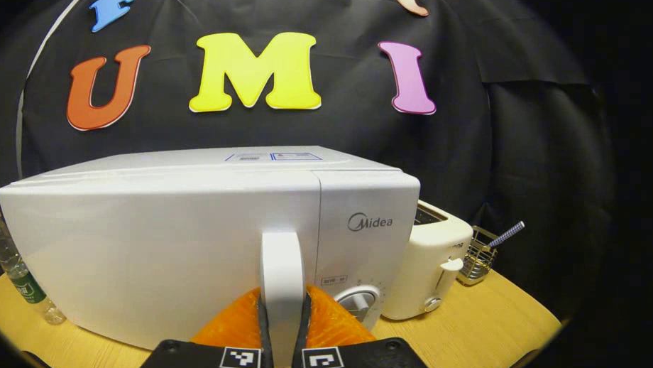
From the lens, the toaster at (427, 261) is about 212 mm away.
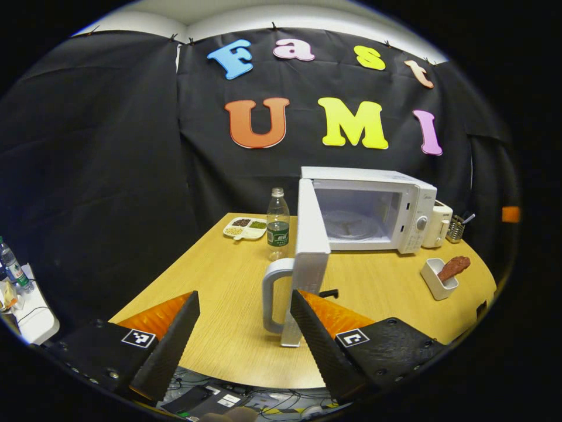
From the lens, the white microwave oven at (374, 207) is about 618 mm away.
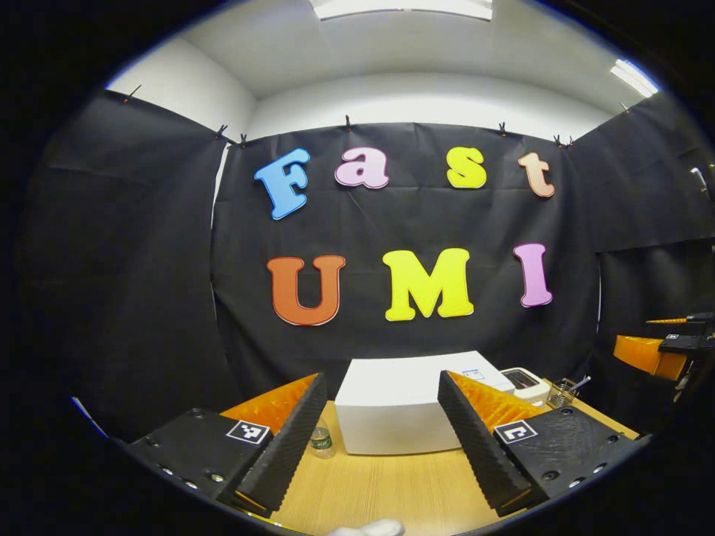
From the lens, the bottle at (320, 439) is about 389 mm away.
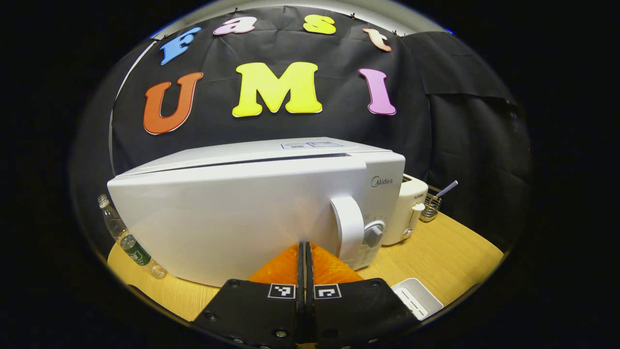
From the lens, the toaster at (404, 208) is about 235 mm away.
